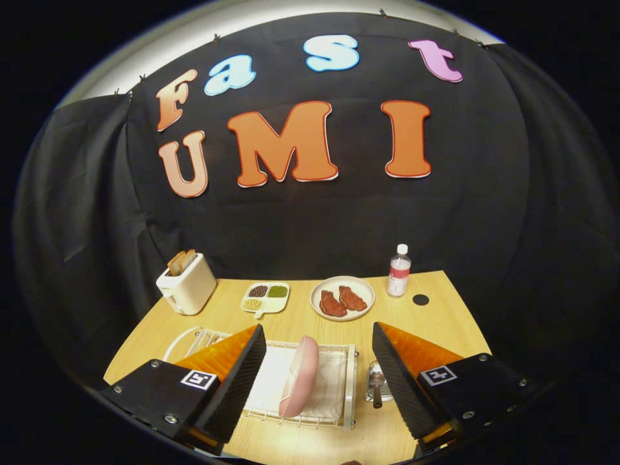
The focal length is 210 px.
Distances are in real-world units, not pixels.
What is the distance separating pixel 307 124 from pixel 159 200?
0.771 meters

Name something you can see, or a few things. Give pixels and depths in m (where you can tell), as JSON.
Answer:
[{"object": "wooden table", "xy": [452, 323], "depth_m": 0.432}, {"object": "plate", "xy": [299, 376]}, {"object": "white wire dish rack", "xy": [342, 387]}, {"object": "toaster", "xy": [186, 283], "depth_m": 0.548}, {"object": "spoon", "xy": [376, 381], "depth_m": 0.283}, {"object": "water bottle", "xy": [399, 270]}]

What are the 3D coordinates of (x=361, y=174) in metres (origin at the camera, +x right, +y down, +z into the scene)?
(0.152, -0.202, 0.598)

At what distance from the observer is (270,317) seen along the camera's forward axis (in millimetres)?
567

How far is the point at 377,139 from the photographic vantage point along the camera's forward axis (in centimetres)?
53.8

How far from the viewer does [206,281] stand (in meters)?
0.660

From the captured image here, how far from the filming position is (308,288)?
26.66 inches

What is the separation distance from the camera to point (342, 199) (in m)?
0.647

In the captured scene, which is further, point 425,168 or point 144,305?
point 144,305

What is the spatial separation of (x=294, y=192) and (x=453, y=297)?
0.644 meters

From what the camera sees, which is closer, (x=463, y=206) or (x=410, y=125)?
(x=410, y=125)

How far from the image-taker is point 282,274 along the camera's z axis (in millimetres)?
840

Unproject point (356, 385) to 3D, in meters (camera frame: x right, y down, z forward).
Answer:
(0.095, 0.367, 0.323)

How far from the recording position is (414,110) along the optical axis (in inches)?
18.33

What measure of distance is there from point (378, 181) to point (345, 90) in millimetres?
346

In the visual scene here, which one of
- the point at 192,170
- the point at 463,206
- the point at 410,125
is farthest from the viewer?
the point at 192,170

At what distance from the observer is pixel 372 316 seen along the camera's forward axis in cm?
52.8

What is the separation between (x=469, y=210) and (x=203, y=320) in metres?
0.977
